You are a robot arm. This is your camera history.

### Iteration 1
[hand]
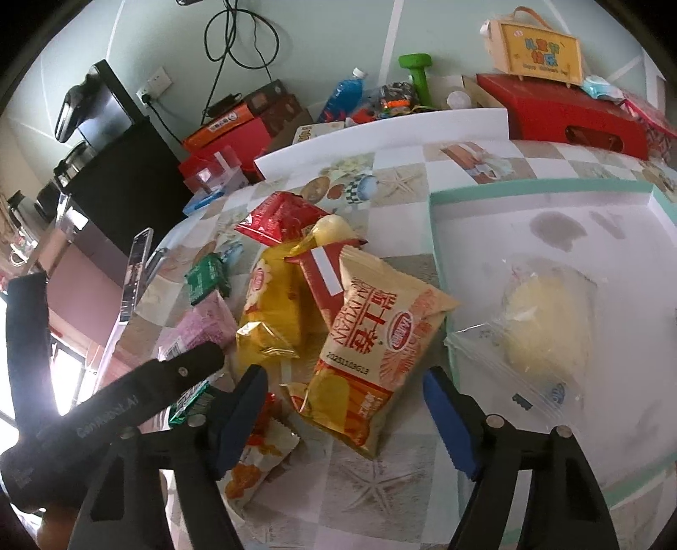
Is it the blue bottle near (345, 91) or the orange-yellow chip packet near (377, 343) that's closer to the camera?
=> I'd say the orange-yellow chip packet.
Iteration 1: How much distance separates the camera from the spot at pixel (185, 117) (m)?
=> Somewhere near 0.569 meters.
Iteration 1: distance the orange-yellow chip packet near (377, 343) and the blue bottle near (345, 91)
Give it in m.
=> About 0.573 meters apart.

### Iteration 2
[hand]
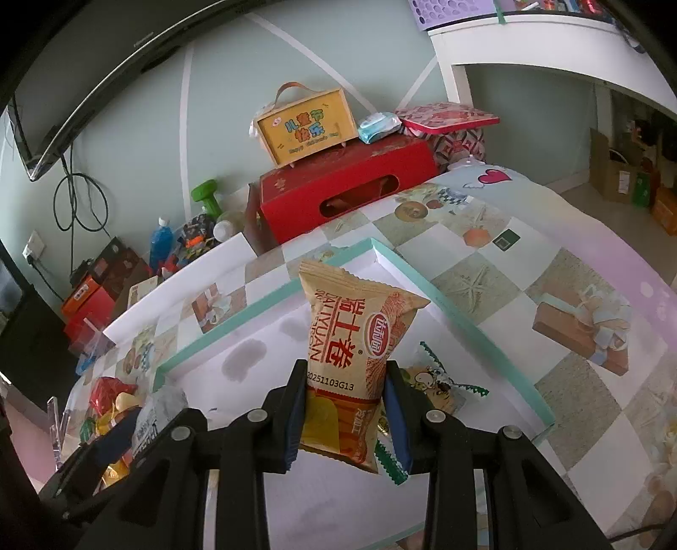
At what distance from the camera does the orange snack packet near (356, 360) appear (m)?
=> The orange snack packet near (356, 360) sits about 0.104 meters away.

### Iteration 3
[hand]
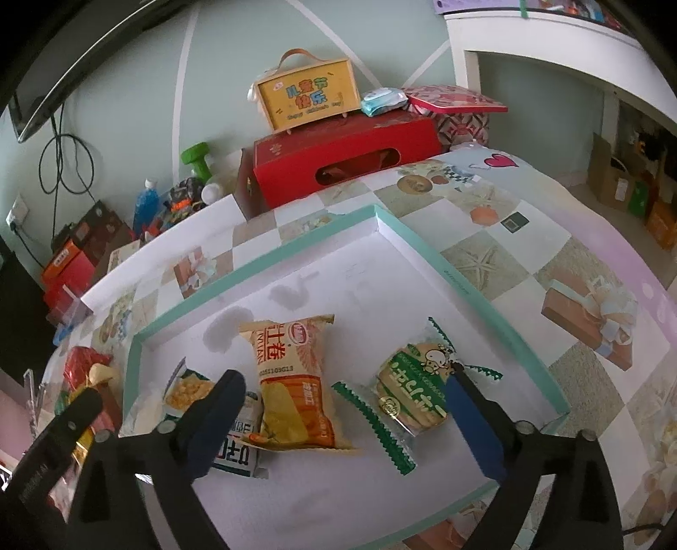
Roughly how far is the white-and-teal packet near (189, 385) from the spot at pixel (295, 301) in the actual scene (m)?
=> That's roughly 0.115 meters.
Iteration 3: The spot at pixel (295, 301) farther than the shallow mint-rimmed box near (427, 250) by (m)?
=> About 0.034 meters.
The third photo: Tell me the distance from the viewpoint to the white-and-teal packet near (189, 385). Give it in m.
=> Its depth is about 0.134 meters.

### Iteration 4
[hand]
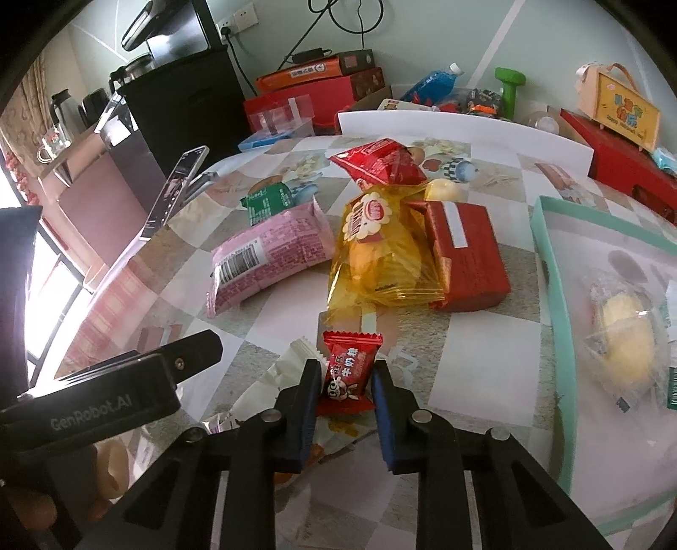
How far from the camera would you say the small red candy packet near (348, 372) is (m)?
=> It's 0.114 meters away.
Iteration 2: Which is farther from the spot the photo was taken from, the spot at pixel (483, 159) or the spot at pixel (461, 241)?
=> the spot at pixel (483, 159)

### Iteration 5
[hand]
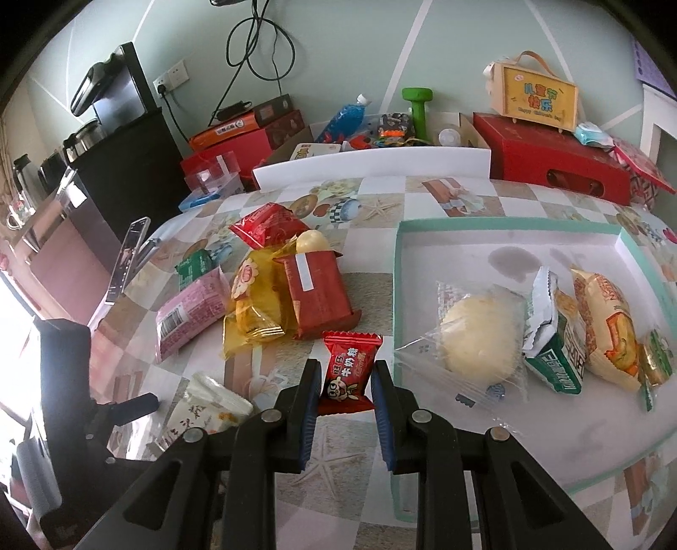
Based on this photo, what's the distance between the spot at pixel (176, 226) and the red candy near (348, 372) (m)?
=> roughly 0.504 meters
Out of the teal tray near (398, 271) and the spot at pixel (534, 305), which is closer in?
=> Going with the spot at pixel (534, 305).
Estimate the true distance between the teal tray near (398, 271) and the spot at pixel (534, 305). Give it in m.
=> Estimated: 0.107 meters.

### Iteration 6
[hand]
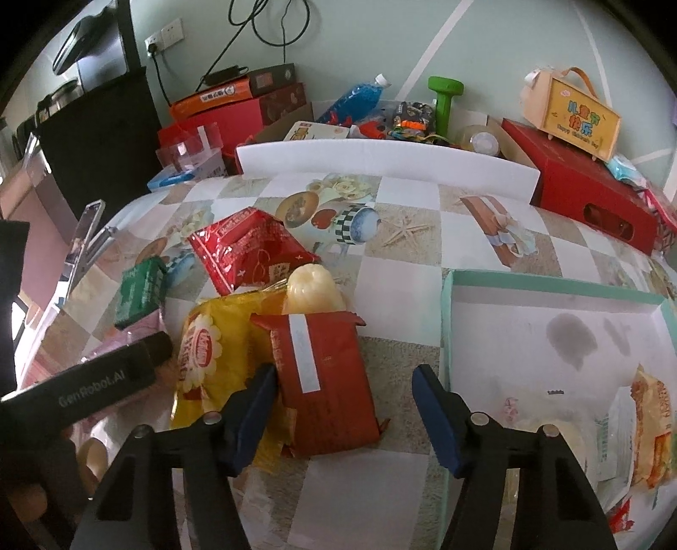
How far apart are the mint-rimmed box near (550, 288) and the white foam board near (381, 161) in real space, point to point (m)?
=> It comes to 0.230 meters.
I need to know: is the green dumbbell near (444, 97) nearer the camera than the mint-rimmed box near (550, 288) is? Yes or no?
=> No.
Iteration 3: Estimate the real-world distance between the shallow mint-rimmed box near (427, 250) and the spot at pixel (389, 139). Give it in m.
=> Looks like 0.308 meters.
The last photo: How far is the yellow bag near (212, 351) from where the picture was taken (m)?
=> Estimated at 0.109 meters.
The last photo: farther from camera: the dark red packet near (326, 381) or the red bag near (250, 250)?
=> The red bag is farther.
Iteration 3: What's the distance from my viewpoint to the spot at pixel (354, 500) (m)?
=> Roughly 0.117 meters from the viewpoint.
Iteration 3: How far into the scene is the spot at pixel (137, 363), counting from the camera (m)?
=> Estimated at 0.202 meters.
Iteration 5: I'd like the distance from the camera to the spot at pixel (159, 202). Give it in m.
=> 0.533 meters from the camera.
